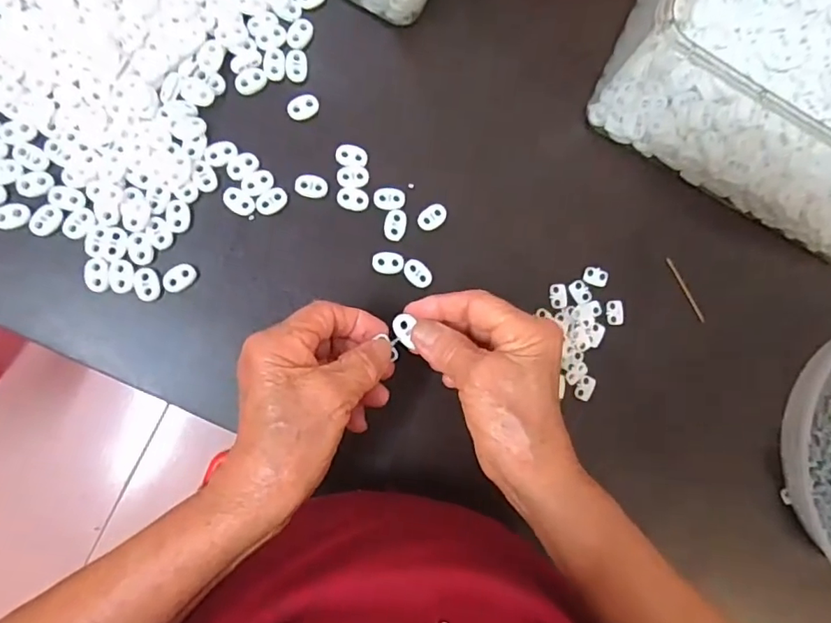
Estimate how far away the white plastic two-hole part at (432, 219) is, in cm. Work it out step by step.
Opposite edges: (418, 226), (445, 208)
Actual span ≈ 2.4 cm
Span in the image = √((445 - 418)² + (226 - 208)²) = 32 px
Focal length ≈ 540 px
Depth = focal length · actual span / span in the image = 540 · 2.4 / 32 = 40.5 cm
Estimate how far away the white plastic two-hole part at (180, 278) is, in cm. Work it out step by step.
Opposite edges: (163, 287), (195, 268)
Actual span ≈ 2.6 cm
Span in the image = √((195 - 163)² + (287 - 268)²) = 37 px
Depth = focal length · actual span / span in the image = 540 · 2.6 / 37 = 37.9 cm
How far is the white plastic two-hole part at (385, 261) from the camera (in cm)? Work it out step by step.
Opposite edges: (371, 263), (404, 263)
Actual span ≈ 2.4 cm
Span in the image = 404 - 371 = 33 px
Depth = focal length · actual span / span in the image = 540 · 2.4 / 33 = 39.3 cm
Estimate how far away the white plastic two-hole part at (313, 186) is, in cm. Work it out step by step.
Opposite edges: (294, 186), (328, 186)
Actual span ≈ 2.4 cm
Span in the image = 328 - 294 = 34 px
Depth = focal length · actual span / span in the image = 540 · 2.4 / 34 = 38.1 cm
